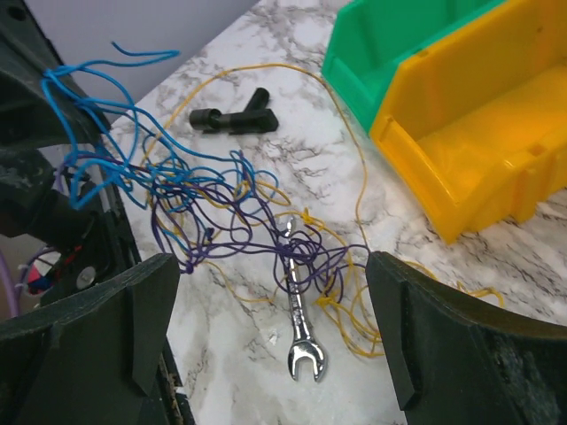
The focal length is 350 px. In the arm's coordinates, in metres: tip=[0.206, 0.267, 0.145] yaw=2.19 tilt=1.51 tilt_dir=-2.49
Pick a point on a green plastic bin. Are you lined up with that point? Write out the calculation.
Green plastic bin: pixel (376, 33)
Spot straight below the gripper: (353, 341)
Offset right in the picture ≈ 0.075 m
Offset up in the picture ≈ 0.282 m
Picture right, in the arm's axes = (cos(yaw), sin(yaw)) = (cos(2.19), sin(2.19)) = (-0.580, 0.814)
Picture up, in the arm's axes = (-sin(yaw), cos(yaw)) = (-0.814, -0.580)
Move = offset right × picture right + offset up × picture up = 0.075 × (-0.580, 0.814) + 0.282 × (-0.814, -0.580) = (-0.273, -0.103) m
New position = tip + move = (0.206, 0.267) + (-0.273, -0.103) = (-0.067, 0.164) m
Length of the move = √((-0.273)² + (-0.103)²) = 0.292 m
Lined up (within 0.02 m)? 0.292 ≥ 0.02, so no
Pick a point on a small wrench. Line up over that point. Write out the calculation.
Small wrench: pixel (304, 345)
Spot straight below the gripper: (353, 341)
Offset right in the picture ≈ -0.036 m
Offset up in the picture ≈ 0.001 m
Picture right, in the arm's axes = (cos(yaw), sin(yaw)) = (cos(2.19), sin(2.19)) = (-0.580, 0.814)
Picture up, in the arm's axes = (-sin(yaw), cos(yaw)) = (-0.814, -0.580)
Move = offset right × picture right + offset up × picture up = -0.036 × (-0.580, 0.814) + 0.001 × (-0.814, -0.580) = (0.020, -0.030) m
New position = tip + move = (0.206, 0.267) + (0.020, -0.030) = (0.226, 0.237) m
Length of the move = √(0.020² + (-0.030)²) = 0.036 m
Lined up already (within 0.02 m)? 0.036 ≥ 0.02, so no
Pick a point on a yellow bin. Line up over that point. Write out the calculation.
Yellow bin: pixel (469, 126)
Spot straight below the gripper: (353, 341)
Offset right in the picture ≈ 0.125 m
Offset up in the picture ≈ 0.160 m
Picture right, in the arm's axes = (cos(yaw), sin(yaw)) = (cos(2.19), sin(2.19)) = (-0.580, 0.814)
Picture up, in the arm's axes = (-sin(yaw), cos(yaw)) = (-0.814, -0.580)
Move = offset right × picture right + offset up × picture up = 0.125 × (-0.580, 0.814) + 0.160 × (-0.814, -0.580) = (-0.203, 0.009) m
New position = tip + move = (0.206, 0.267) + (-0.203, 0.009) = (0.003, 0.276) m
Length of the move = √((-0.203)² + 0.009²) = 0.203 m
Lined up already (within 0.02 m)? 0.203 ≥ 0.02, so no
